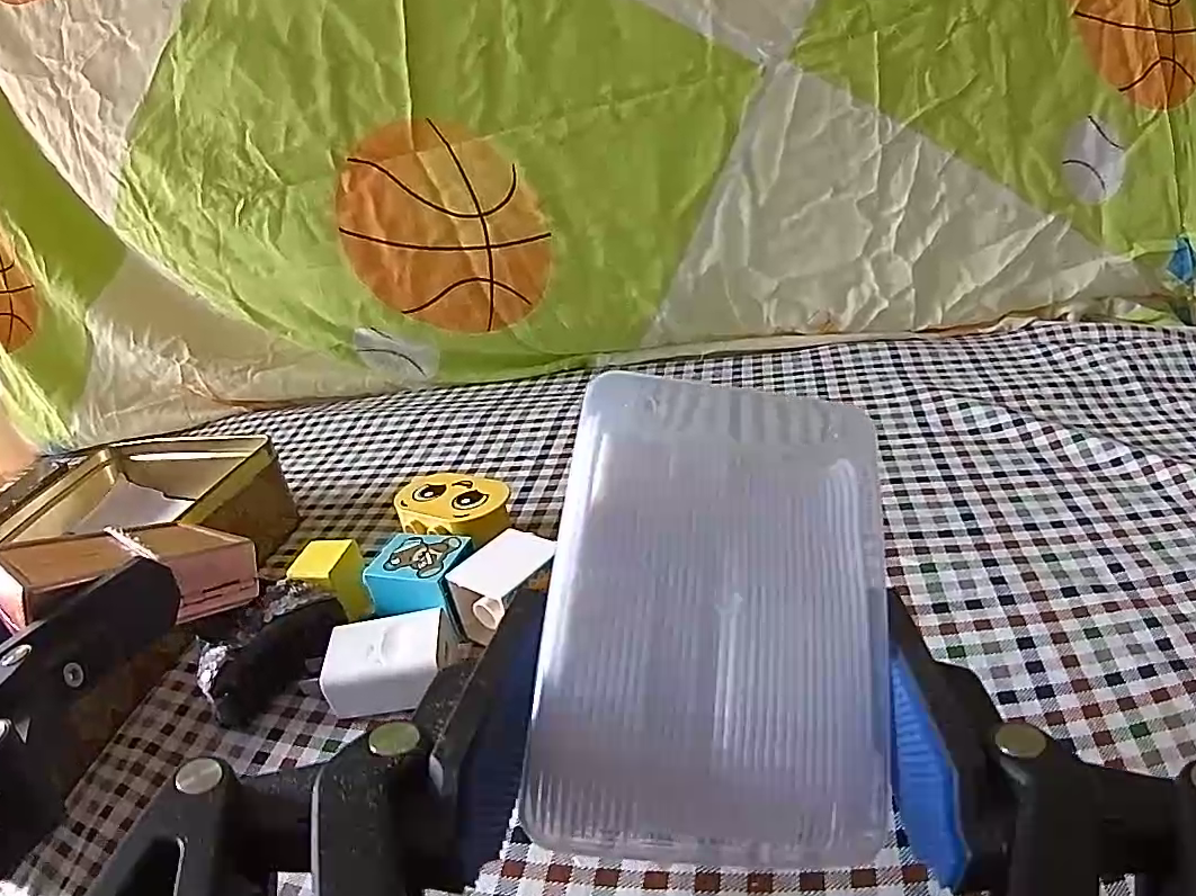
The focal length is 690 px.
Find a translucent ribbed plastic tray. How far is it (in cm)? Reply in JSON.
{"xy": [708, 714], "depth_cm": 9.1}
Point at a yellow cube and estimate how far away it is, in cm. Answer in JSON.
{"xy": [328, 562], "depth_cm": 25.9}
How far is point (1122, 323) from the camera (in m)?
0.456
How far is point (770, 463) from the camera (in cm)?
11.1
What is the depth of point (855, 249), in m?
0.466
